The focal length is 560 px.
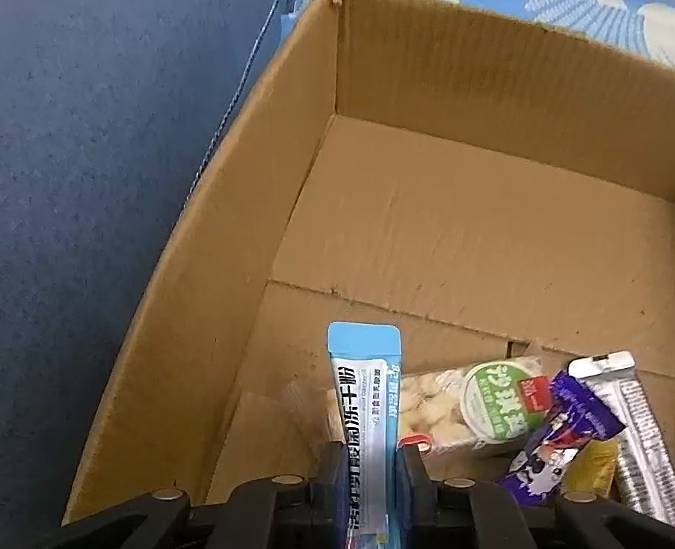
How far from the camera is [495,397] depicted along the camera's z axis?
0.238 metres

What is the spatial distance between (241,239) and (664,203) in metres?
0.277

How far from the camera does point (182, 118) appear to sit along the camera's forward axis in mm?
293

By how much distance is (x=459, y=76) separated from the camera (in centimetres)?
31.3

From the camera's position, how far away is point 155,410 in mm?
192

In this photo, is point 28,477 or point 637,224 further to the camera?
point 637,224

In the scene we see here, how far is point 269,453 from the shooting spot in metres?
0.251

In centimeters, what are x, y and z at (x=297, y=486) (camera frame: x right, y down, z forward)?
(-0.8, 4.0, 10.1)

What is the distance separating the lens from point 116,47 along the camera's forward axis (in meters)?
0.255

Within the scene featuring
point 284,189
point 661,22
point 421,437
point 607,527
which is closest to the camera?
point 607,527

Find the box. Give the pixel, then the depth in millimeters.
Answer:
(208, 240), 218 millimeters

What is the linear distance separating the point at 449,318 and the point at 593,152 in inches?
5.90

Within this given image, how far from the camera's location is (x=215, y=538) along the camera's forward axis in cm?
7.5

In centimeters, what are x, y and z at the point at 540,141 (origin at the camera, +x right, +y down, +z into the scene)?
(12.8, -8.7, 33.3)

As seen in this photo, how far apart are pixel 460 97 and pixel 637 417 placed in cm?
21.3

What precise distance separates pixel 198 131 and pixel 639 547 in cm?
30.2

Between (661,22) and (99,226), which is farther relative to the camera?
(661,22)

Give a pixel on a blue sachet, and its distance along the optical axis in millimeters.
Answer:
(363, 412), 155 millimeters

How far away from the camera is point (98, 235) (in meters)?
0.227
